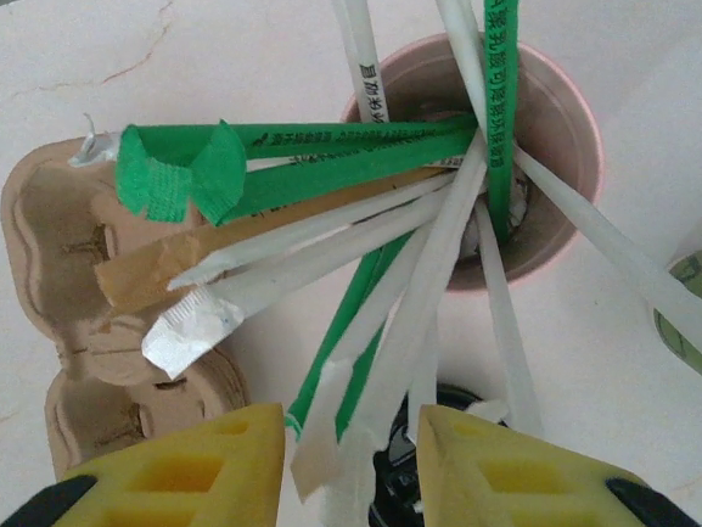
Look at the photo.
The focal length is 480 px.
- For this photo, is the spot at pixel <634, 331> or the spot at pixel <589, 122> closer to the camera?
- That's the spot at pixel <589, 122>.
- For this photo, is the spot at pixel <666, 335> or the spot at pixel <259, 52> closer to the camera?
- That's the spot at pixel <666, 335>.
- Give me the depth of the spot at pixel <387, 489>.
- Depth: 10.5 inches.
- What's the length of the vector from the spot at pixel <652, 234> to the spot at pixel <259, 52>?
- 10.0 inches or so.
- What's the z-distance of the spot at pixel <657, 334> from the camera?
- Depth: 10.7 inches.
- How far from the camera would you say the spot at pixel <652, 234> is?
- 10.5 inches or so.
